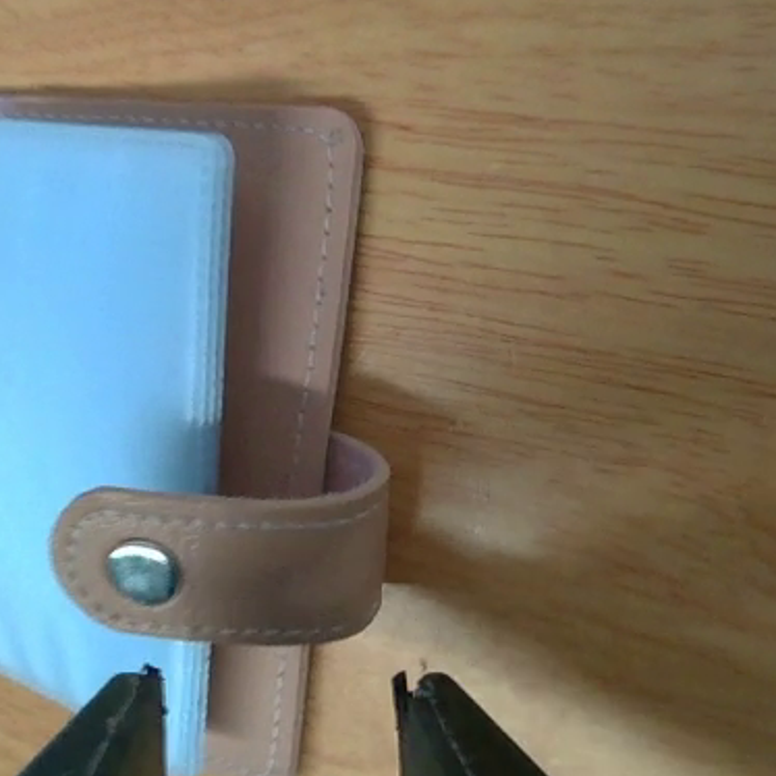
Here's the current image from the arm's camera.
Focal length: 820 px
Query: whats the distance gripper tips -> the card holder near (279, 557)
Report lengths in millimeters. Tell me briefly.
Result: The card holder near (279, 557) lies roughly 19 millimeters from the fingertips.
